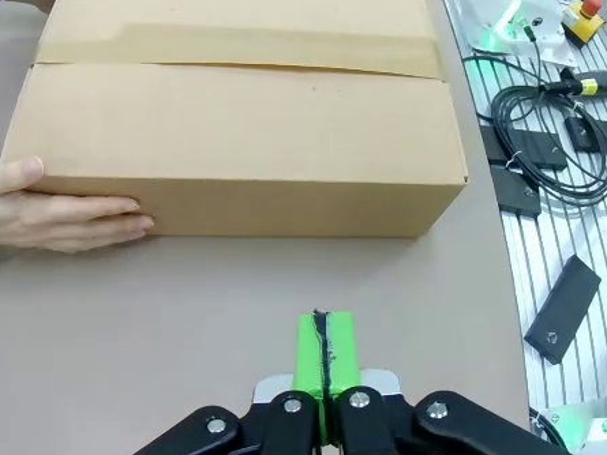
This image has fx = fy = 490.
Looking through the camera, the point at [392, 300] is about forty-two centimetres away.
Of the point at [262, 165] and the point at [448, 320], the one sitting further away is the point at [448, 320].
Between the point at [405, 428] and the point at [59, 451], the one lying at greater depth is the point at [59, 451].
